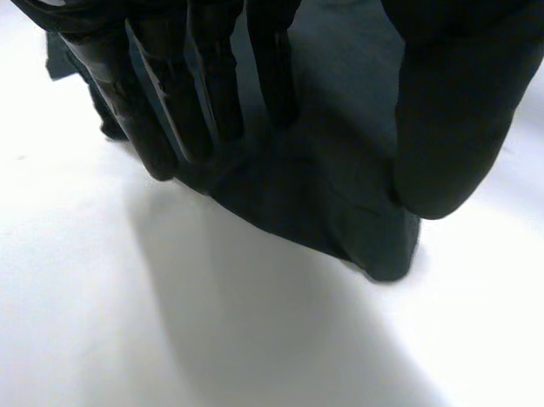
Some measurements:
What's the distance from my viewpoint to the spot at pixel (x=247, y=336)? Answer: Somewhere near 22.6 cm.
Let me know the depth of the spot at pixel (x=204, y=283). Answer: Roughly 24.8 cm from the viewpoint.
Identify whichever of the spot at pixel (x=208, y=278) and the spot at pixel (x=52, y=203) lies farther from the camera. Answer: The spot at pixel (x=52, y=203), by depth.
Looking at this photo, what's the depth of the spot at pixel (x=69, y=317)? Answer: Roughly 23.7 cm.
